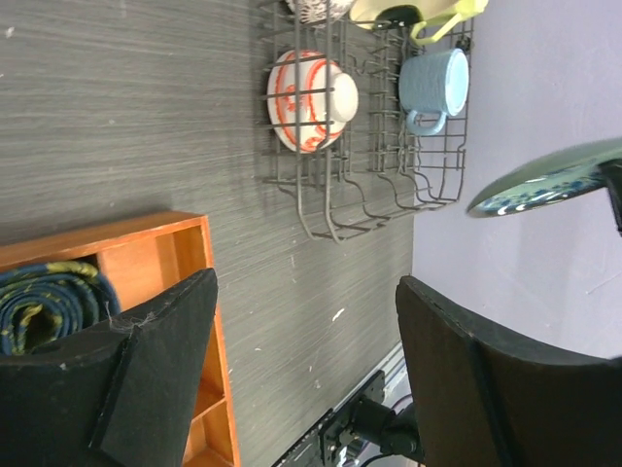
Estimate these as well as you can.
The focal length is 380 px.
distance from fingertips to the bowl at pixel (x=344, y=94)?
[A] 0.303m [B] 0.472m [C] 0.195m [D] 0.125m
A
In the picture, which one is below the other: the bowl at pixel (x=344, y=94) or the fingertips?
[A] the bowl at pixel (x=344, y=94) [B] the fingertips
B
